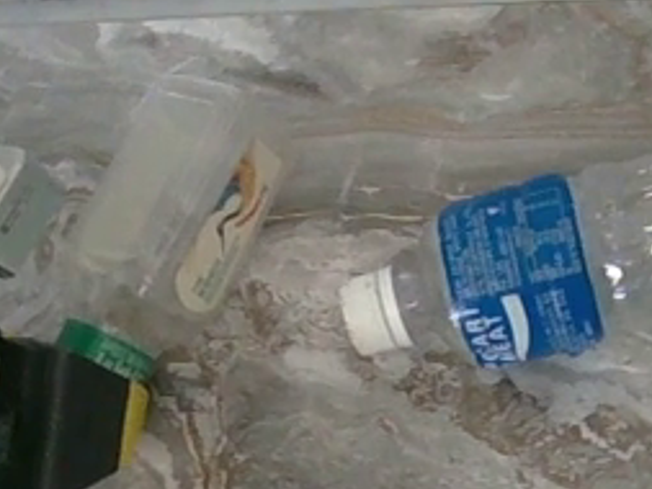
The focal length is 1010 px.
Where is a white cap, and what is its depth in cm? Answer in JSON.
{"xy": [372, 312], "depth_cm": 36.7}
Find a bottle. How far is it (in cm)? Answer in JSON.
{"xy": [532, 268], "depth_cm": 33.7}
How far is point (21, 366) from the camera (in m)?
0.352
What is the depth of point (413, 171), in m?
0.448
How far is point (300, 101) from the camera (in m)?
0.490
